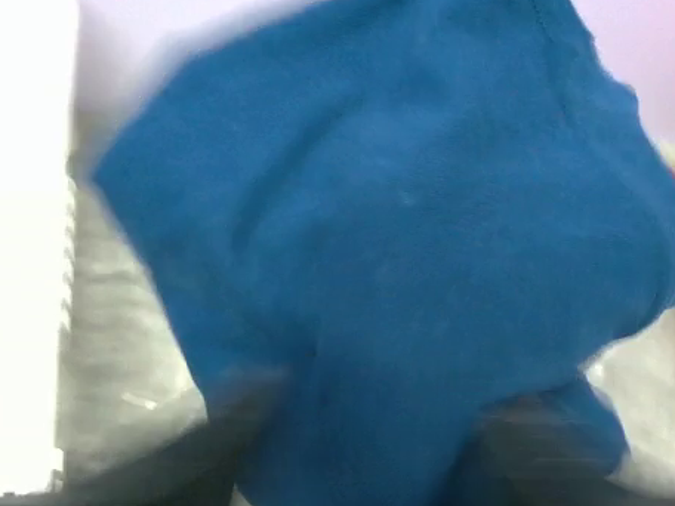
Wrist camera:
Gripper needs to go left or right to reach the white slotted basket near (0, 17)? left
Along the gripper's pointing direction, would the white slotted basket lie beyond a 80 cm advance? no
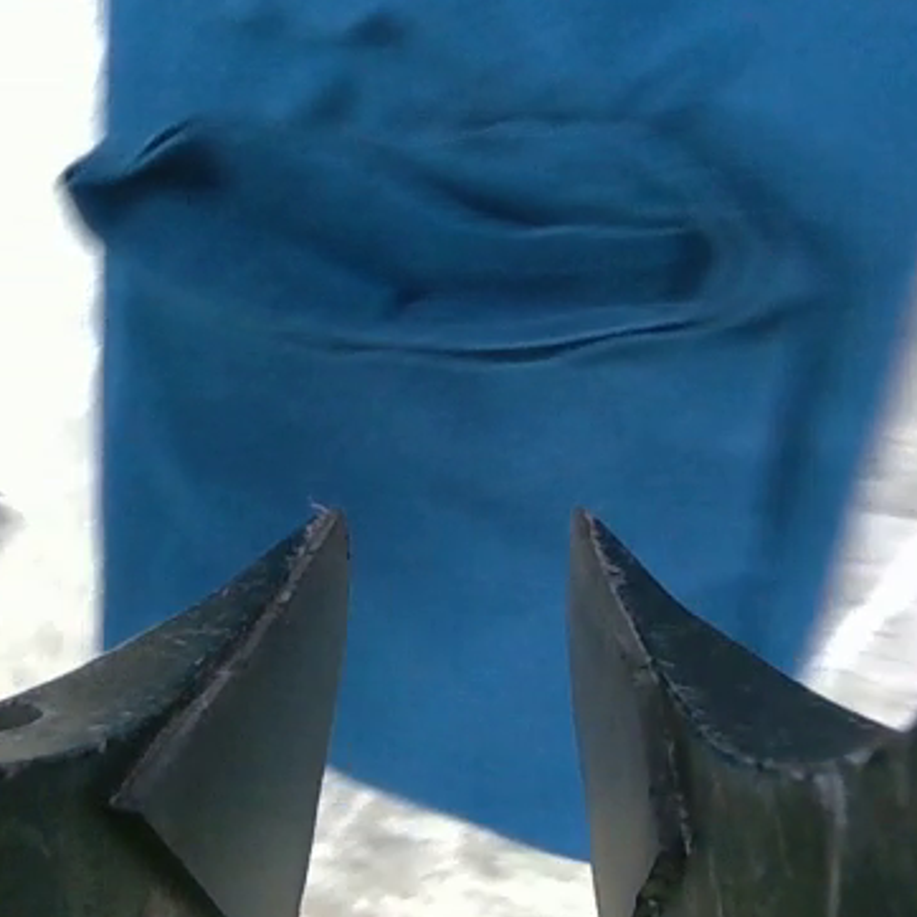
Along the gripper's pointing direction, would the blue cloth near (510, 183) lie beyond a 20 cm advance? no
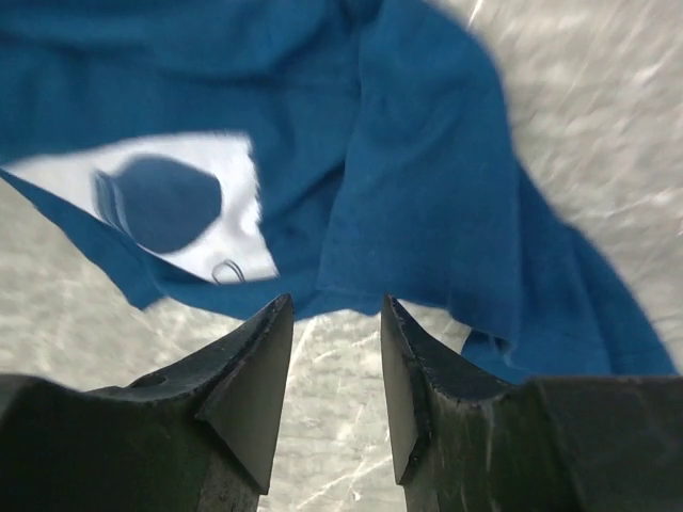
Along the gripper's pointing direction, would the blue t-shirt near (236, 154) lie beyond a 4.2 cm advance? yes
